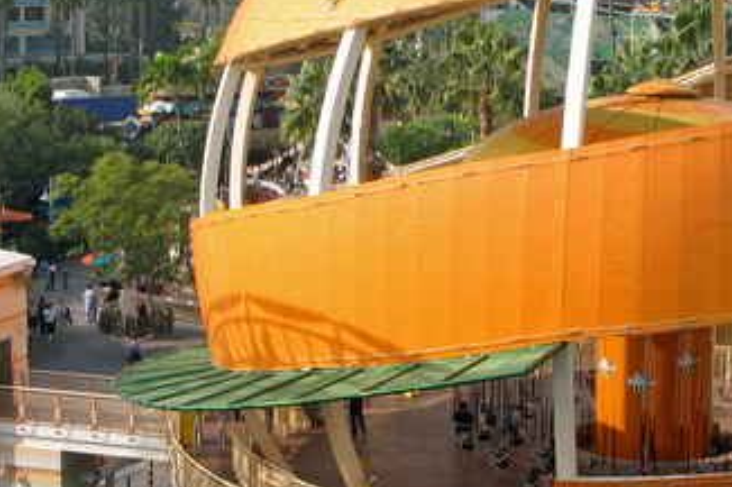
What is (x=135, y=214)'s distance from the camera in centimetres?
4893

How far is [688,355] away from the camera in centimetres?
2467

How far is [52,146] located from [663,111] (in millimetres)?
42094

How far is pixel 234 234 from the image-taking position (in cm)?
2383

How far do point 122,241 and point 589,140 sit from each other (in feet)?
90.0

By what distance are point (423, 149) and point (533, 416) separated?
41.8 meters

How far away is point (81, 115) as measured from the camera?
72114 millimetres

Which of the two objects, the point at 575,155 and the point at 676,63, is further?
the point at 676,63

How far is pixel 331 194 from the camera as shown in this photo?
22.0m

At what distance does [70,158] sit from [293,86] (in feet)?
30.0

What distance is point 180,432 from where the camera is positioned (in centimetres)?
2865

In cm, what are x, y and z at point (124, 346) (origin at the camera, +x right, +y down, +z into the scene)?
(-677, 290, 4612)

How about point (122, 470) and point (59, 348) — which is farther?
point (59, 348)

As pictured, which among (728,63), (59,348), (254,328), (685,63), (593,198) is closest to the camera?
(593,198)

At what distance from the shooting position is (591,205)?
19915 millimetres

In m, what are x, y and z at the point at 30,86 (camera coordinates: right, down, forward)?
(-15.43, -7.32, 75.20)

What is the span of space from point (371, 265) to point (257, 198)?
40.5m

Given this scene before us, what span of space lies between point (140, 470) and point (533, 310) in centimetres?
1788

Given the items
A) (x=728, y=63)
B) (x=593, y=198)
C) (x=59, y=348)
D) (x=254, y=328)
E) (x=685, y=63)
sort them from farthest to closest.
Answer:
(x=685, y=63)
(x=59, y=348)
(x=728, y=63)
(x=254, y=328)
(x=593, y=198)

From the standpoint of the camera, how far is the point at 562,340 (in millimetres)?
20295

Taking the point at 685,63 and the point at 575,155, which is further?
the point at 685,63

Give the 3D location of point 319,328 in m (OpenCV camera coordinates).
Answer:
(-0.63, 1.18, 22.39)

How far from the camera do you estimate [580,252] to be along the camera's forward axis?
2001 cm
